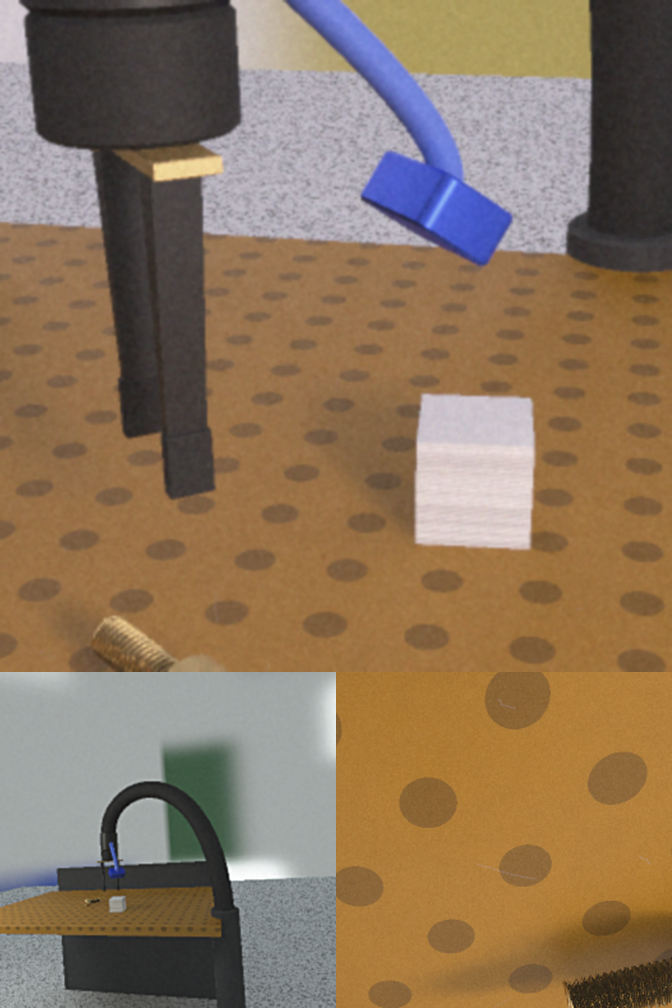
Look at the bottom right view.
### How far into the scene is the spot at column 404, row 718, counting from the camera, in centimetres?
13.0 cm.

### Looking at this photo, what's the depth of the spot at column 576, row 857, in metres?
0.163 m.

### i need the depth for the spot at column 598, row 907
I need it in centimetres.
17.6 cm.

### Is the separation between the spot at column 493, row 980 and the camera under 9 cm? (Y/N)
N.

